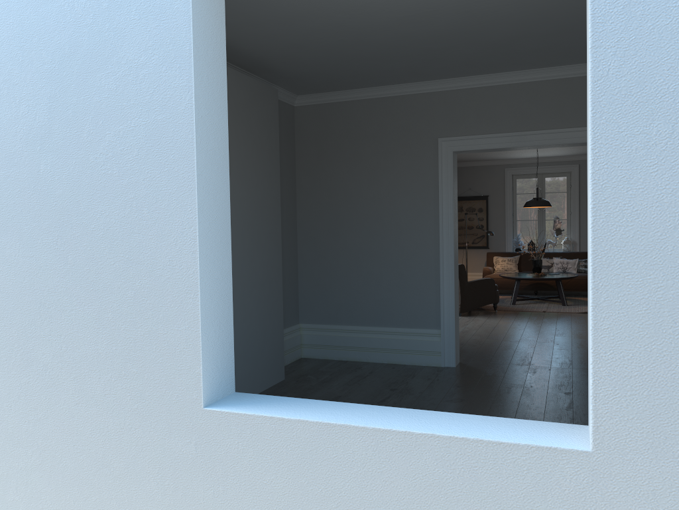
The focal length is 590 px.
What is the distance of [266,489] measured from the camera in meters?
1.87

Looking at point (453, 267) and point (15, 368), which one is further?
point (453, 267)

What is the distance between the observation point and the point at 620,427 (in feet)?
4.87

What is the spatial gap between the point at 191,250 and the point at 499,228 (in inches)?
443

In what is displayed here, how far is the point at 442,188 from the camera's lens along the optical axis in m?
5.63

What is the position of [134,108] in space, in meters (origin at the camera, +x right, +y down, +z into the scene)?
(-0.69, -0.48, 1.99)

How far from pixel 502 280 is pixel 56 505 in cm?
993

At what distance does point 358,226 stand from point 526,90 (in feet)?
6.67

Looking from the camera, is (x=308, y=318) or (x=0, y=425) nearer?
(x=0, y=425)

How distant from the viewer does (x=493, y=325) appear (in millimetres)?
7996

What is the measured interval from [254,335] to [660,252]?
12.4ft

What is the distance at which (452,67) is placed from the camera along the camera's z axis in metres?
5.13

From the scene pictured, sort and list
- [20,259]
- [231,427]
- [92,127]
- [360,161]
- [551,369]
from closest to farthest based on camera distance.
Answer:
[231,427], [92,127], [20,259], [551,369], [360,161]

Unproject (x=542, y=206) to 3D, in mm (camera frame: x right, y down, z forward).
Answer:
(3444, -761, 9964)

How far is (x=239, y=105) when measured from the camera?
4.63 metres

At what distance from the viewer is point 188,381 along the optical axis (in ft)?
6.43

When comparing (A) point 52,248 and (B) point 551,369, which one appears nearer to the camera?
(A) point 52,248

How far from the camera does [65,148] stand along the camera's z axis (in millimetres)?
2111

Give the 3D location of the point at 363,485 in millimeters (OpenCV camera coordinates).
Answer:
(72, 695, 1745)

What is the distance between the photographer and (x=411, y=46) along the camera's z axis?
14.8 feet

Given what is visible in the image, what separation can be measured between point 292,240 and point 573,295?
704 centimetres

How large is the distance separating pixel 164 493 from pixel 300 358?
4175 millimetres

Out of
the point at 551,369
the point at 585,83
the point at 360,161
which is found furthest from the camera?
the point at 360,161
